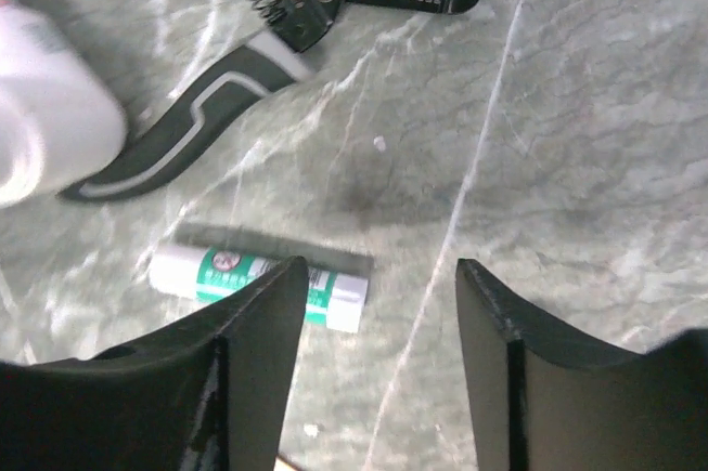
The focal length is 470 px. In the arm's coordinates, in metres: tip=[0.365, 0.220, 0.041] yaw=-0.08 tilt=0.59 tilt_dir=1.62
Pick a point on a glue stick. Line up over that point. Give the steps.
Glue stick: at (194, 273)
Going straight down, the gripper lands at: (391, 236)
Offset right in the image ≈ -0.072 m
Offset up in the image ≈ -0.012 m
Image right, in the arm's axes = (cos(yaw), sin(yaw)) = (cos(-0.08), sin(-0.08)) = (0.997, -0.080)
Image up, in the arm's axes = (-sin(yaw), cos(yaw)) = (0.080, 0.997)
Move = offset right × image right + offset up × image up = -0.072 × (0.997, -0.080) + (-0.012) × (0.080, 0.997) = (-0.073, -0.006) m
New position = tip + move = (0.365, 0.220) + (-0.073, -0.006) = (0.292, 0.214) m
Length of the move = √((-0.073)² + (-0.006)²) = 0.073 m
Lined up already (within 0.02 m)? 0.073 ≥ 0.02, so no
